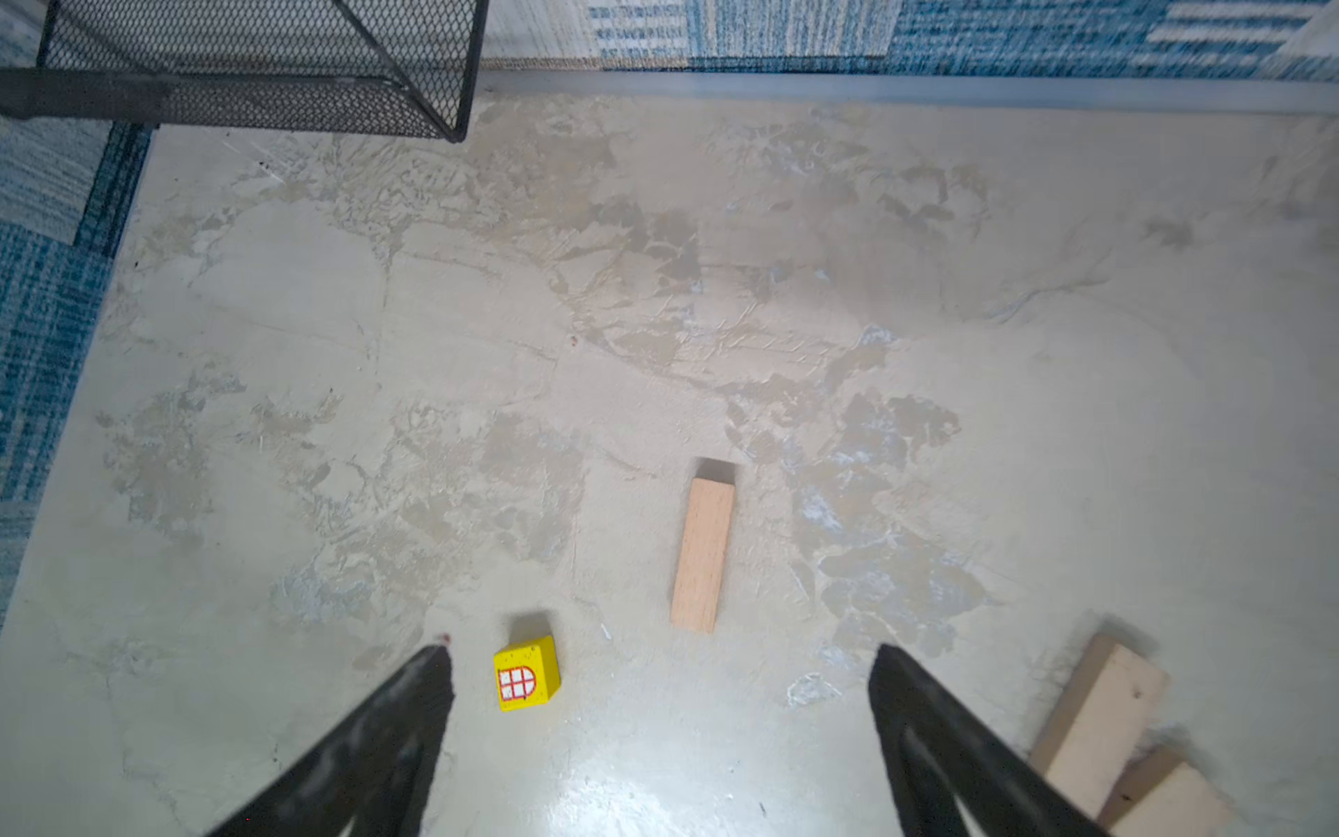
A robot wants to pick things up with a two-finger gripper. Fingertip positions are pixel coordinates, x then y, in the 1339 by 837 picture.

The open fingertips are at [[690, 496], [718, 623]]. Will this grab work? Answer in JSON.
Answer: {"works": false, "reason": "finger_hits_object"}

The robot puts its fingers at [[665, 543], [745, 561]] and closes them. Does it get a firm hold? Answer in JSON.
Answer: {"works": true}

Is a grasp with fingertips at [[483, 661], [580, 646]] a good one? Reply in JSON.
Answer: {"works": true}

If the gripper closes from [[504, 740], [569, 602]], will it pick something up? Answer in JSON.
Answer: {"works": true}

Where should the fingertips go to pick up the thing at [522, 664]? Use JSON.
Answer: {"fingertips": [[478, 649], [589, 687]]}

